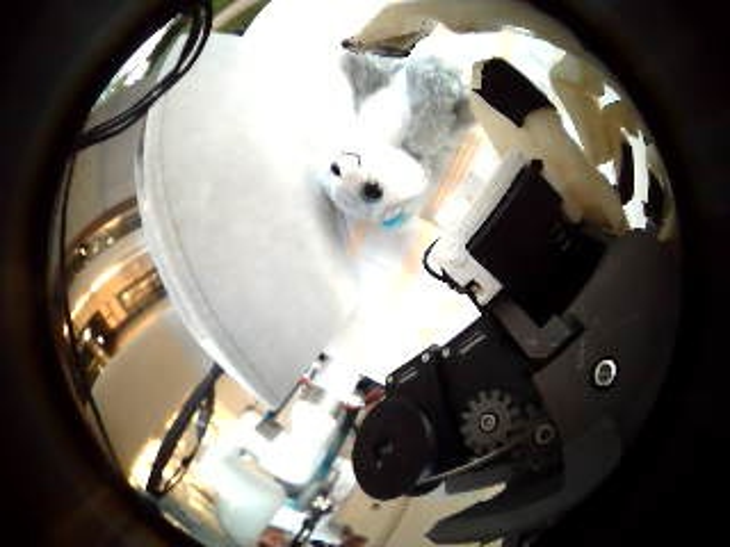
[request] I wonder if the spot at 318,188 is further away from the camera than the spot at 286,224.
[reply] Yes
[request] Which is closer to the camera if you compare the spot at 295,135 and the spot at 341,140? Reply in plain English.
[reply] Pretty sure it's the spot at 295,135.
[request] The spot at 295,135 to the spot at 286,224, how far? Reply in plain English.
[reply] Just about 8.3 cm.
